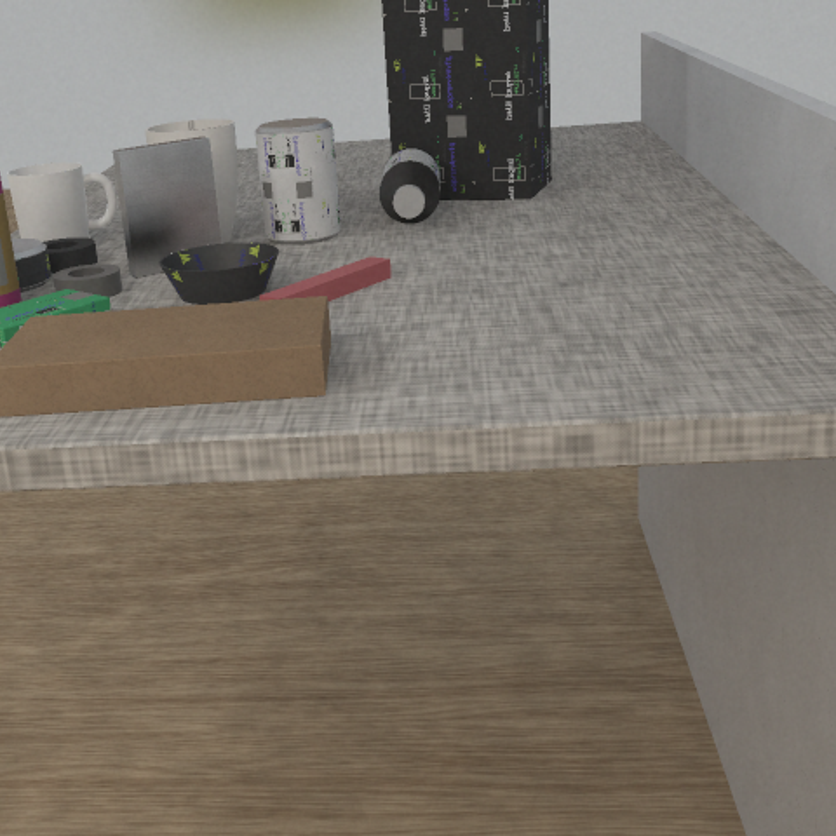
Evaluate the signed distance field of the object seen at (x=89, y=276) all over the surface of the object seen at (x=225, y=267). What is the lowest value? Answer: Roughly 4.7 cm
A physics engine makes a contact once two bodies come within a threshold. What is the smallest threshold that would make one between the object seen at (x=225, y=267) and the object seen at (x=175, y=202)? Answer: Roughly 5.8 cm
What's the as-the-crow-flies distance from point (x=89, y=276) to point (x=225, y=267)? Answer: Roughly 11.5 cm
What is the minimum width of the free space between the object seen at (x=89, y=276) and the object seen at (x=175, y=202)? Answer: Roughly 2.5 cm
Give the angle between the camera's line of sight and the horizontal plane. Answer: Roughly 21°
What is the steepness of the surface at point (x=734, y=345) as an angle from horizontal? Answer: Roughly 0°
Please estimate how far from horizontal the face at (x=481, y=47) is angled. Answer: Roughly 90°
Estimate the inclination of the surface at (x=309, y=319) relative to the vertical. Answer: Roughly 90°
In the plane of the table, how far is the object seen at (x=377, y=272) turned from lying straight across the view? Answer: Roughly 53°
